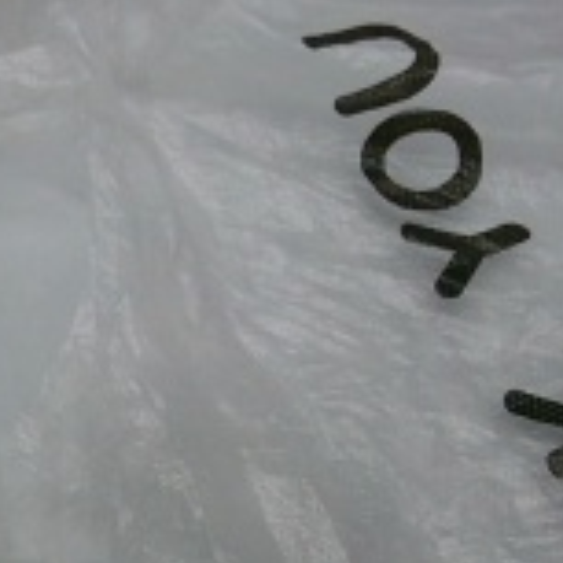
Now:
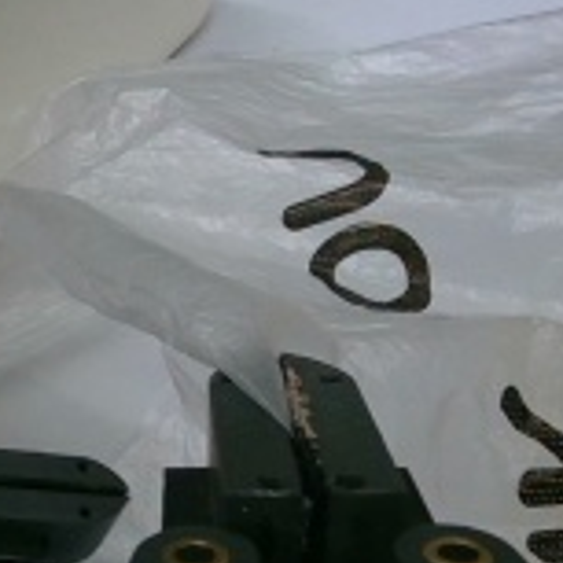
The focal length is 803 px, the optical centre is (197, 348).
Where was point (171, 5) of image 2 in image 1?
out of view
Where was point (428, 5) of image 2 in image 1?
out of view
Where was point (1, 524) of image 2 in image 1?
moved
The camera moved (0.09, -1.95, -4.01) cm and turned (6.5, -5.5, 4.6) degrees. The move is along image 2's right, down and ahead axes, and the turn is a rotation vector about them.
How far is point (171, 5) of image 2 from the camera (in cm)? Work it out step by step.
Match in image 1: out of view, so can't triangulate
Estimated depth ≈ 32.0 cm
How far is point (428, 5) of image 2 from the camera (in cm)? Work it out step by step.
Match in image 1: out of view, so can't triangulate
Estimated depth ≈ 33.1 cm
